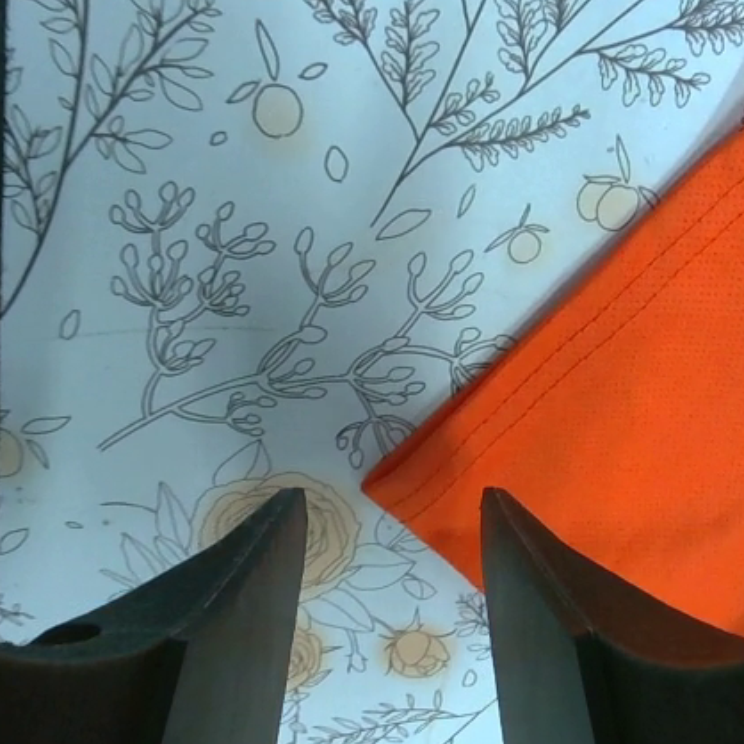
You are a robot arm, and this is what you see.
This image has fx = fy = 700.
Based on this wrist cam shot, is the bright orange-red cloth t-shirt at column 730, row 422 left of where the TCP is now?
Options: Yes | No
Answer: No
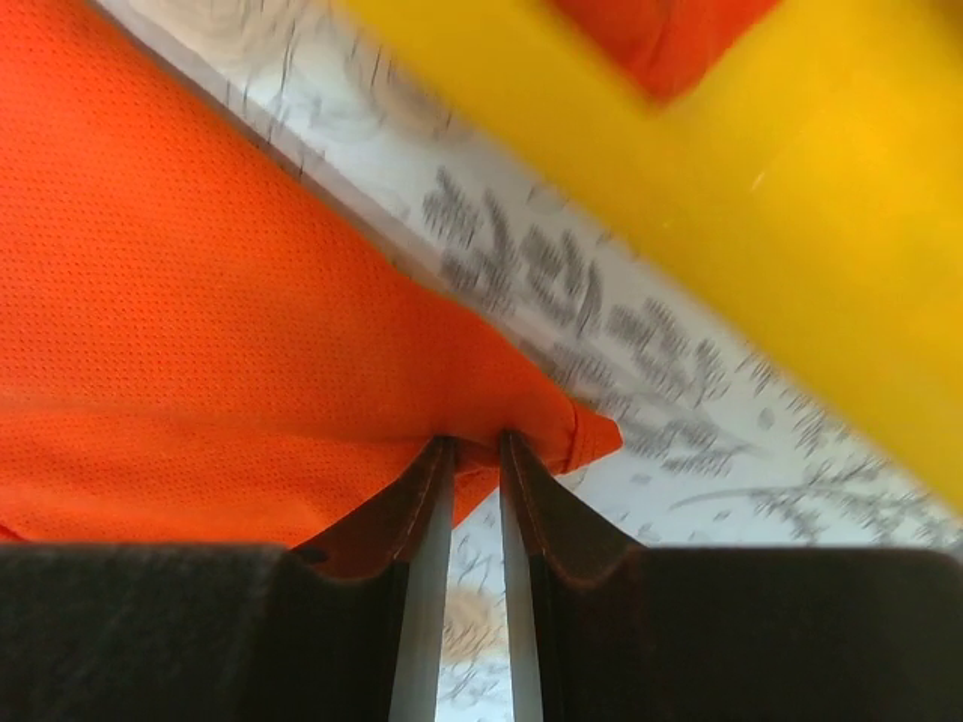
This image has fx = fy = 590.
Based on this wrist cam shot, is the cloth at column 221, row 372 left of where the TCP is now?
Options: No | Yes
Answer: Yes
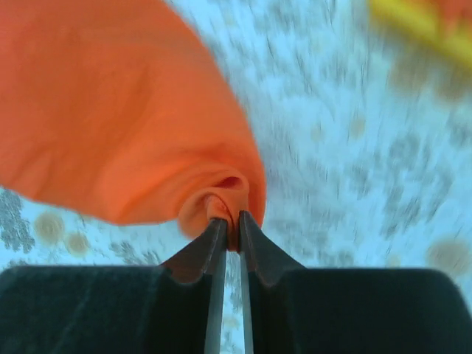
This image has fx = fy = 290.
Based on this wrist cam shot, is the yellow tray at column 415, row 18 left of where the TCP is now?
Options: No | Yes
Answer: No
